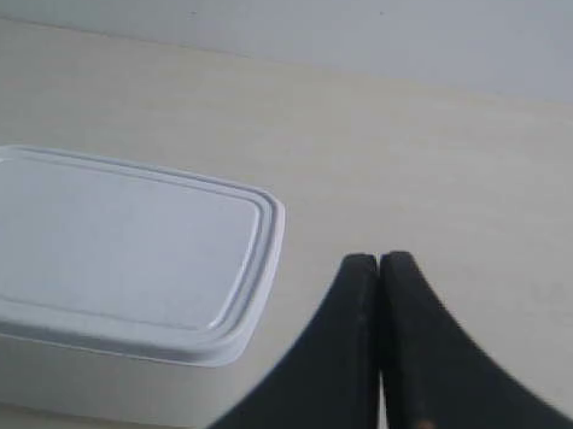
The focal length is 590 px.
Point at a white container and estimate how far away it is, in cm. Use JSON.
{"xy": [118, 277], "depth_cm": 28.7}
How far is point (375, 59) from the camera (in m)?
0.72
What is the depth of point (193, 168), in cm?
48.8
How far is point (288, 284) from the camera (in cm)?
39.1
